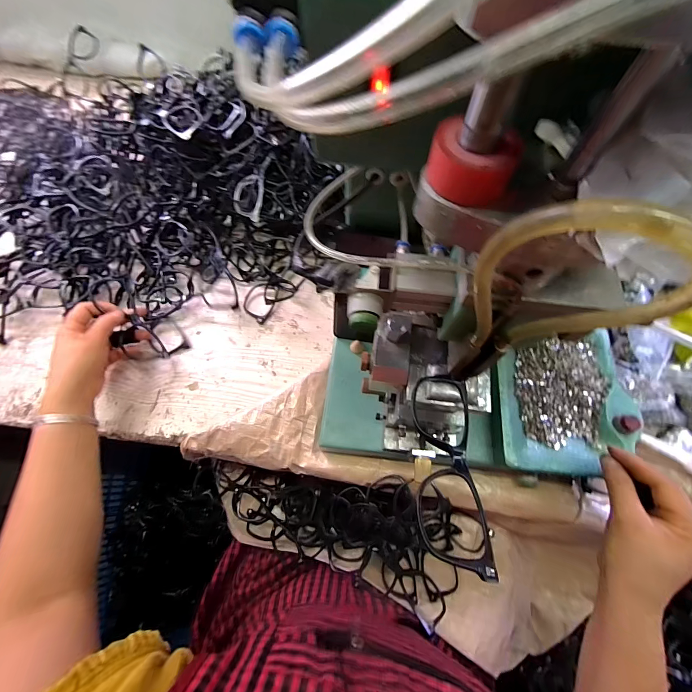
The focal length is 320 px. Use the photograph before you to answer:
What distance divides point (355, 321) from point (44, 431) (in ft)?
1.333

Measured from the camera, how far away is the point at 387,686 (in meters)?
0.244

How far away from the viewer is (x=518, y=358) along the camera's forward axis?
0.439m

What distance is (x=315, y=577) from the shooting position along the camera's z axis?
457 mm

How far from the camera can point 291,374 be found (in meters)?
0.499

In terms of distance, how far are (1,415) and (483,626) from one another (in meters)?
0.739

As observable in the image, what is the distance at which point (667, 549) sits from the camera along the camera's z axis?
0.277 meters

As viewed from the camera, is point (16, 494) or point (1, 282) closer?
point (16, 494)

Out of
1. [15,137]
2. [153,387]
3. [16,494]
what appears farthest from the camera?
[15,137]

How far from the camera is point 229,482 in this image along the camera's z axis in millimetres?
608

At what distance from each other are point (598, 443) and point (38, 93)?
1.234 m

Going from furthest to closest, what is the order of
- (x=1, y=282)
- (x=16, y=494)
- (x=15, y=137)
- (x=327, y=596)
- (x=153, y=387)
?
(x=15, y=137)
(x=1, y=282)
(x=153, y=387)
(x=327, y=596)
(x=16, y=494)

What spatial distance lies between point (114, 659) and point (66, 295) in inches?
21.19

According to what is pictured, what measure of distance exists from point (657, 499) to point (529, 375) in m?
0.169

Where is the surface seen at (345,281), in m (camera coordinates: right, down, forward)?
(-0.001, -0.044, 0.221)

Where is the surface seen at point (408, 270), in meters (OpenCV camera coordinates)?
(0.041, -0.050, 0.212)

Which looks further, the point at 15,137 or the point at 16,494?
the point at 15,137

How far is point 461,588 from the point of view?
1.526 feet

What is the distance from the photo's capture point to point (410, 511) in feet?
1.325

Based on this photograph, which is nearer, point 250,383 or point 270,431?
point 270,431

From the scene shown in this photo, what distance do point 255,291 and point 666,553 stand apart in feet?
1.898

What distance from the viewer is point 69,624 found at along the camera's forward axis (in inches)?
12.13

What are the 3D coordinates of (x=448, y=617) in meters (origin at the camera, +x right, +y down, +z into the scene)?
(0.136, 0.362, 0.437)
